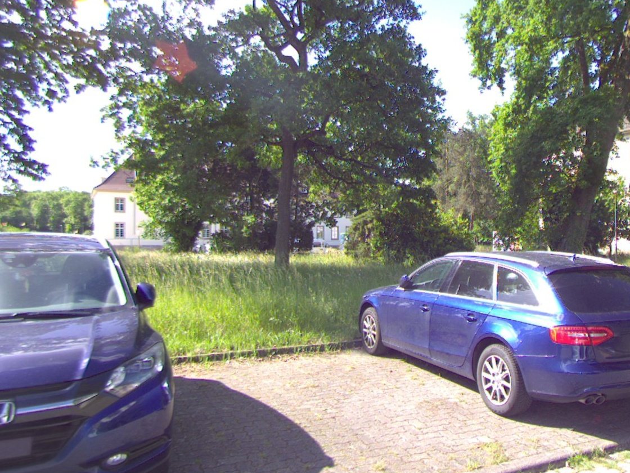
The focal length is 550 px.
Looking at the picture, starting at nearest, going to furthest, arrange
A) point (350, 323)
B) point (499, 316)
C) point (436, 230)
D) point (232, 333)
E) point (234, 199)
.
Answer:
point (499, 316), point (232, 333), point (350, 323), point (436, 230), point (234, 199)

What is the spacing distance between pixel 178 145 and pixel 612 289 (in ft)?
59.0

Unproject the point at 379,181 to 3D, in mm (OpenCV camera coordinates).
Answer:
(3536, -2829, 29604)

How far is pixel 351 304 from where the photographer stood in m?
9.93

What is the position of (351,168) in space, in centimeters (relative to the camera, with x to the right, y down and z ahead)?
(198, -342, 2891)

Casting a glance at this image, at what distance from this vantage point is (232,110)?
868 inches

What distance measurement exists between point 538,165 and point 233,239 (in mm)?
29002

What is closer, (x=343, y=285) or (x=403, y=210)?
(x=343, y=285)

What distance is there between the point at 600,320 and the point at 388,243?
24.5 m

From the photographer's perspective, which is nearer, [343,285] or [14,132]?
[343,285]

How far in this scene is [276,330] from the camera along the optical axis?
8095mm

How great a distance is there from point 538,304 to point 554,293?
0.17 meters

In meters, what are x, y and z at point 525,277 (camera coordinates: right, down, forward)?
(1.82, 0.34, 4.60)

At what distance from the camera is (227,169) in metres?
47.9

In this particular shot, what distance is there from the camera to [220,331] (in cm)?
810

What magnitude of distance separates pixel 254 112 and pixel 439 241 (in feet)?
45.2

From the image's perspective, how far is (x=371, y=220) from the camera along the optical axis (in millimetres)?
30122

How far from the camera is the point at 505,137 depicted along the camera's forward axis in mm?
26606

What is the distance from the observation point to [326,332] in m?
8.19

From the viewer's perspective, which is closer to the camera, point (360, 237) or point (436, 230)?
point (436, 230)

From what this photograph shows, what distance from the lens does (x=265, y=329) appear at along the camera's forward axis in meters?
8.34

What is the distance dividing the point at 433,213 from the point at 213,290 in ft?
69.3

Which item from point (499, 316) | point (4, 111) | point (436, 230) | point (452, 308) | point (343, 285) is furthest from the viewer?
point (436, 230)
